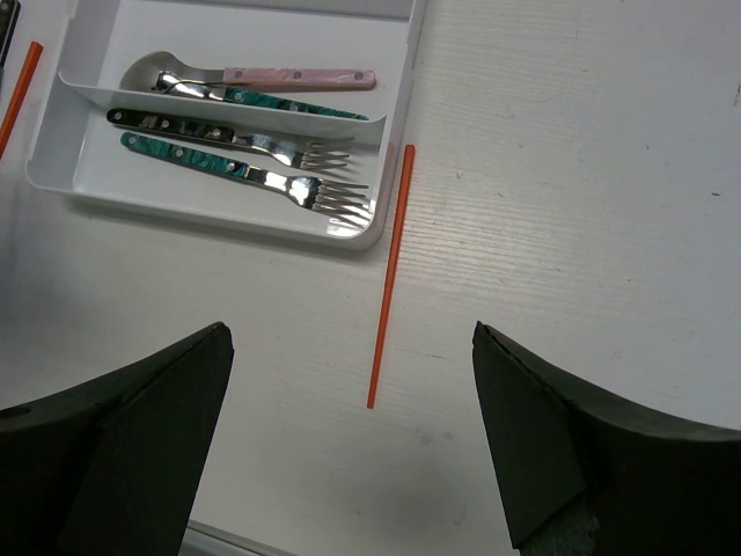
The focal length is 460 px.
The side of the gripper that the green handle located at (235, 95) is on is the left.
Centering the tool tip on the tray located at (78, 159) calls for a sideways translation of 9.4 inches to the left.
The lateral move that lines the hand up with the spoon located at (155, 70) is 6.6 inches to the left.
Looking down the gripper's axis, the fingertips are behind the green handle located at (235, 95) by 9.6 inches.
